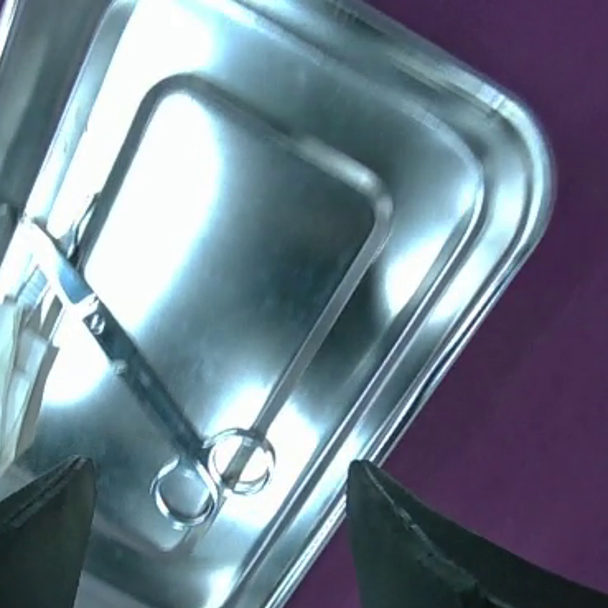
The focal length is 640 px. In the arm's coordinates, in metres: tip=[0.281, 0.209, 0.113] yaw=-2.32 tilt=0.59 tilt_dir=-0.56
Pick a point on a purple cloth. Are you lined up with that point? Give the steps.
Purple cloth: at (607, 404)
Spot straight below the gripper: (260, 371)
Offset right in the picture: about 0.124 m
Offset up in the picture: about -0.007 m
Picture right, in the arm's axes = (cos(yaw), sin(yaw)) = (cos(-2.32), sin(-2.32)) = (-0.681, -0.732)
Picture up, in the arm's axes = (-sin(yaw), cos(yaw)) = (0.732, -0.681)
Move = offset right * picture right + offset up * picture up = 0.124 * (-0.681, -0.732) + (-0.007) * (0.732, -0.681) = (-0.090, -0.086) m
Goal = tip + move = (0.281, 0.209) + (-0.090, -0.086) = (0.191, 0.123) m
Distance to move = sqrt((-0.090)^2 + (-0.086)^2) = 0.124 m
Lined up (within 0.02 m)? 0.124 >= 0.02, so no
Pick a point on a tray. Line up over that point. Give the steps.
Tray: at (318, 196)
Spot straight below the gripper: (260, 371)
Offset right in the picture: about 0.019 m
Offset up in the picture: about 0.063 m
Picture right, in the arm's axes = (cos(yaw), sin(yaw)) = (cos(-2.32), sin(-2.32)) = (-0.681, -0.732)
Picture up, in the arm's axes = (-sin(yaw), cos(yaw)) = (0.732, -0.681)
Move = offset right * picture right + offset up * picture up = 0.019 * (-0.681, -0.732) + 0.063 * (0.732, -0.681) = (0.033, -0.057) m
Goal = tip + move = (0.281, 0.209) + (0.033, -0.057) = (0.314, 0.152) m
Distance to move = sqrt(0.033^2 + (-0.057)^2) = 0.066 m
Lined up before moving (within 0.02 m)? 0.066 >= 0.02, so no
